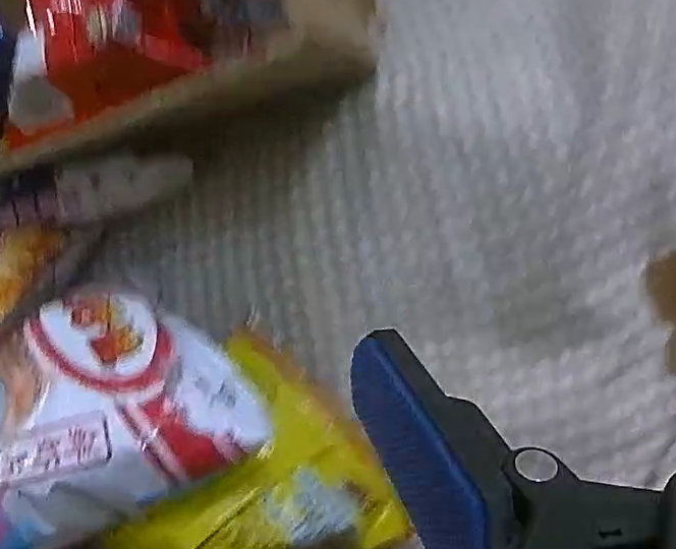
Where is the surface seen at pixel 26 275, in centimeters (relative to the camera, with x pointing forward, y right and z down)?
(19.3, -10.4, 0.2)

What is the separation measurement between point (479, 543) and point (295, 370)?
13.8 centimetres

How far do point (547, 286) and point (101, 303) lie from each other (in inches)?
5.44

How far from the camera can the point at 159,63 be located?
184 millimetres

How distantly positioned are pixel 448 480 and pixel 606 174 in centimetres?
13.3

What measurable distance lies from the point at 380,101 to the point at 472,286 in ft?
0.241

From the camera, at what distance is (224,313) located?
0.741ft

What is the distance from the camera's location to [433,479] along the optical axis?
0.094 m

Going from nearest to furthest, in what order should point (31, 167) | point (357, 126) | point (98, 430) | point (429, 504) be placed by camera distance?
point (429, 504), point (98, 430), point (31, 167), point (357, 126)

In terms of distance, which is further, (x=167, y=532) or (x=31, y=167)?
(x=31, y=167)

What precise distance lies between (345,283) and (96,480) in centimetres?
10.5

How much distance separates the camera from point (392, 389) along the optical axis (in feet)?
0.353

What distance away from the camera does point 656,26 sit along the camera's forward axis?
7.12 inches

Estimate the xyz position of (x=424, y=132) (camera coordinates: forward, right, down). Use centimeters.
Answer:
(21.2, 3.1, -4.7)

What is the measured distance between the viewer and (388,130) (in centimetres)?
21.6

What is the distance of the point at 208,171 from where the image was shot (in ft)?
0.774

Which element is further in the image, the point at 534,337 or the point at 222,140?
the point at 222,140

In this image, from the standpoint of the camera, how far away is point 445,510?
0.089 m

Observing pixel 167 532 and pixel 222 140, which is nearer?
pixel 167 532

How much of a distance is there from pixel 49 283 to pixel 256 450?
100 millimetres

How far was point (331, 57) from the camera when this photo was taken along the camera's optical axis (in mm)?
181

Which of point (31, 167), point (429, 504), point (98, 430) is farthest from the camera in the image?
point (31, 167)

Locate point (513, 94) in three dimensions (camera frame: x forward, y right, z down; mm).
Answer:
(201, 62, -57)
